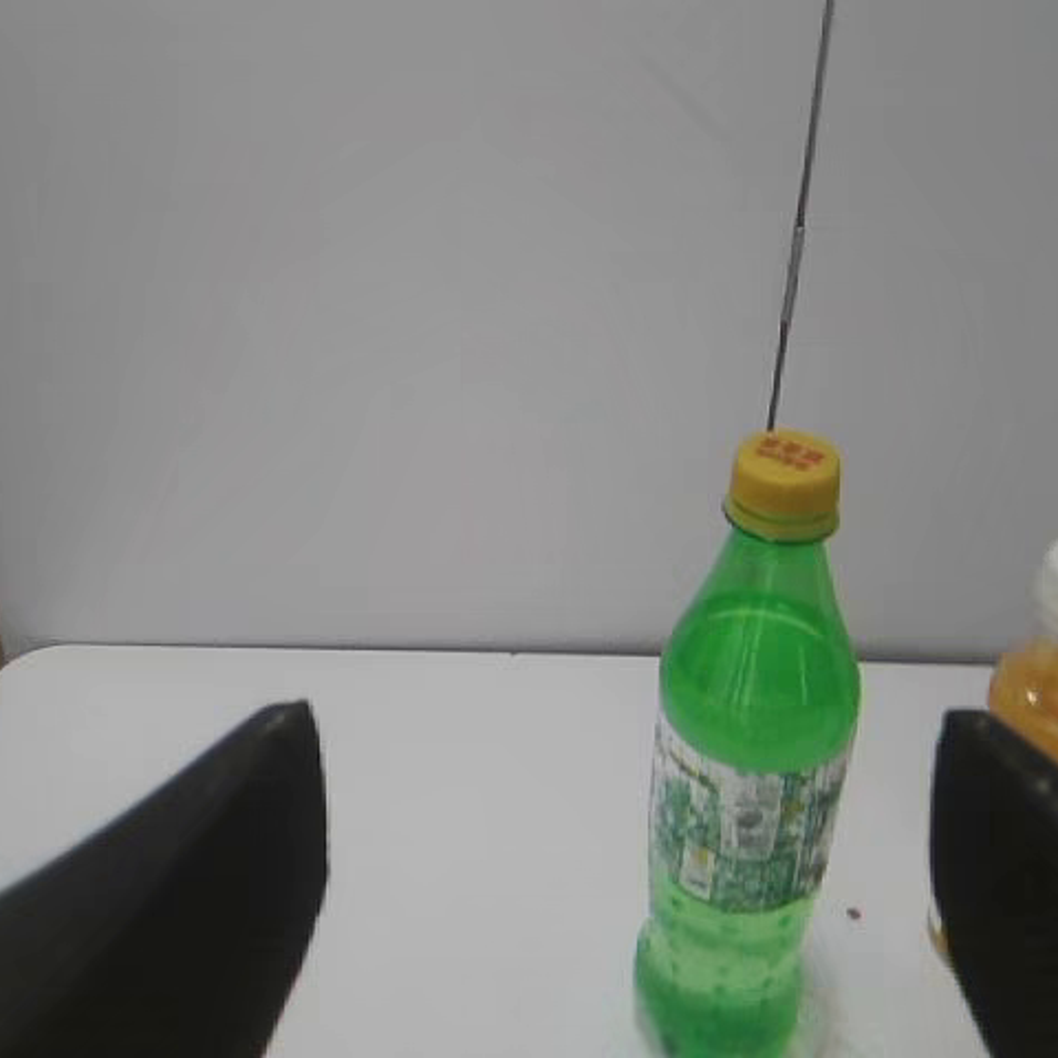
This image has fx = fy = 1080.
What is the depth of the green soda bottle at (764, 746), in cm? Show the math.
True span ≈ 5.6 cm
Opposite edges: (655, 738), (851, 754)
Span in the image = √((851 - 655)² + (754 - 738)²) = 197 px
Depth = focal length × true span / span in the image = 1080 × 5.6 / 197 = 30.7 cm
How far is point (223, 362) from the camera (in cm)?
52.7
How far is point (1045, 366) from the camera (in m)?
0.54
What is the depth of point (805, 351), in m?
0.53
